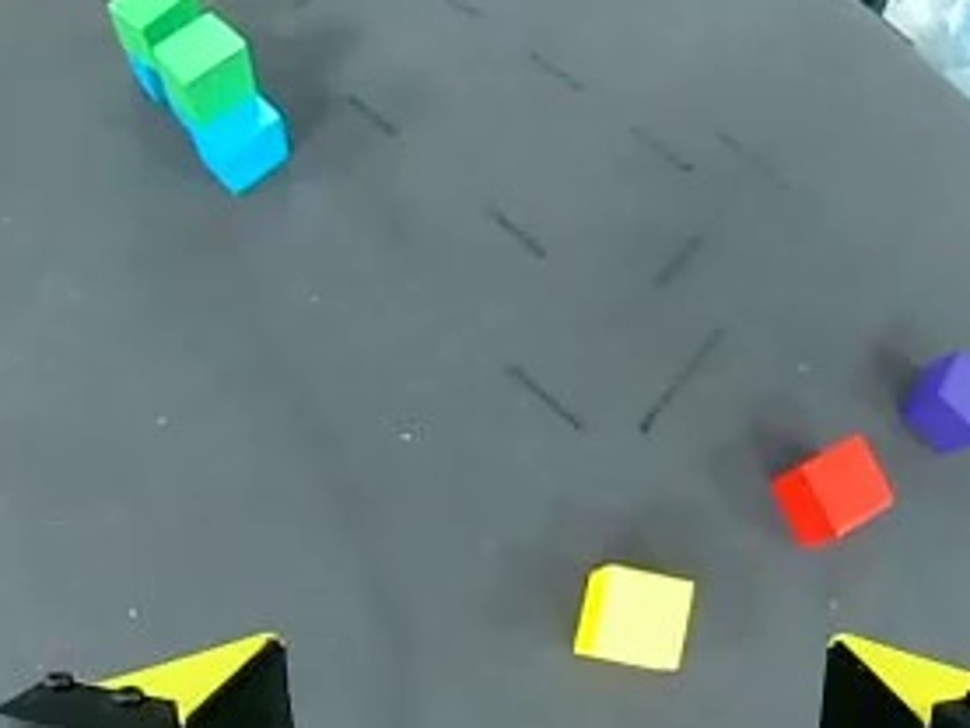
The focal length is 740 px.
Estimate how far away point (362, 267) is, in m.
0.285
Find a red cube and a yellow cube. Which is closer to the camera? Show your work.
Red cube: at (835, 491), depth: about 25.9 cm
Yellow cube: at (635, 621), depth: about 23.0 cm
Comparison: 23.0 < 25.9
Closer to the camera: yellow cube
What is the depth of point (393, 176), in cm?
30.1
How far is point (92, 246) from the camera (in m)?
0.263
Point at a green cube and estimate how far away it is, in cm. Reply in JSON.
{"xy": [159, 1], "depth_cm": 24.2}
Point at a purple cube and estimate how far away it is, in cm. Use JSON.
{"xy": [954, 404], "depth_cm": 28.2}
